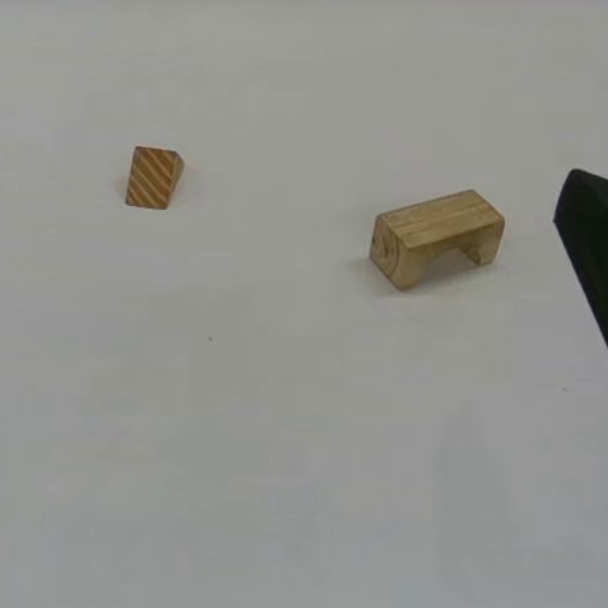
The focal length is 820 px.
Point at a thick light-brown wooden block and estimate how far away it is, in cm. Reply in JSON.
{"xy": [457, 220], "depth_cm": 41.2}
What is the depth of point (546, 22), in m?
0.666
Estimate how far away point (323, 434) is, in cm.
34.7
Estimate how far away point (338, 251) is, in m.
0.441
